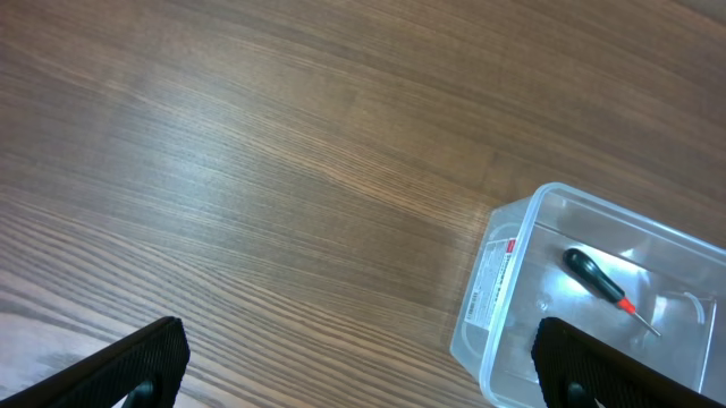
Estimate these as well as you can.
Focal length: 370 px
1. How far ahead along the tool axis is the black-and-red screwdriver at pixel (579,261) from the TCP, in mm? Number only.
248
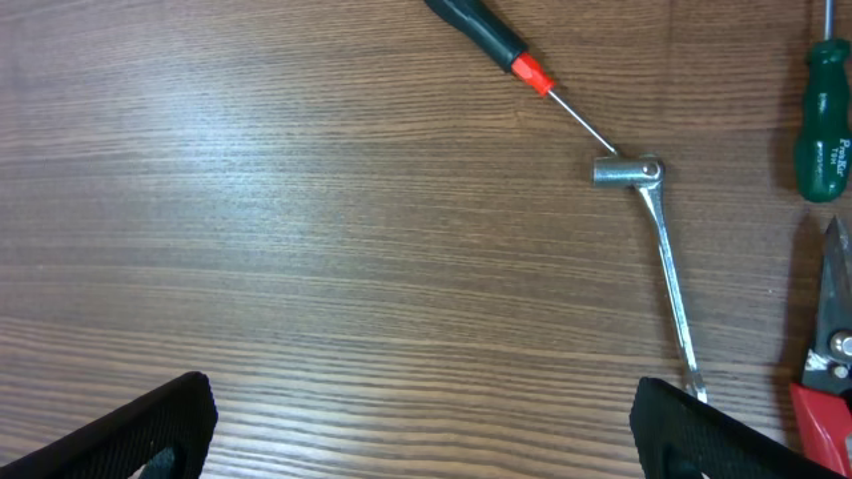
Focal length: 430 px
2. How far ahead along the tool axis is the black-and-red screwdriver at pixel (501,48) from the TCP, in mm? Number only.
175
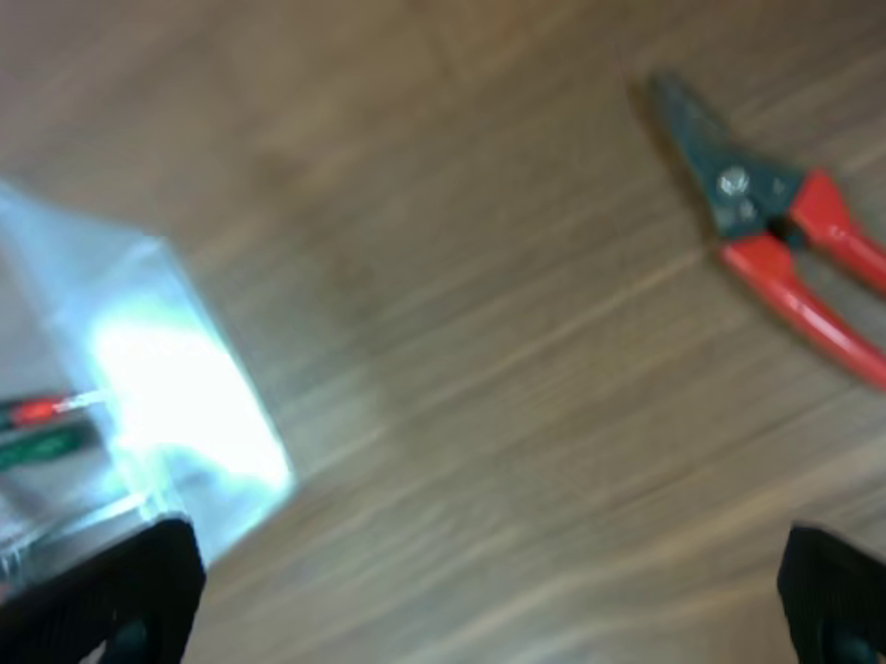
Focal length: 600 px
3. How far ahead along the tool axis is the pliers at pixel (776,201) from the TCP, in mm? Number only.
175
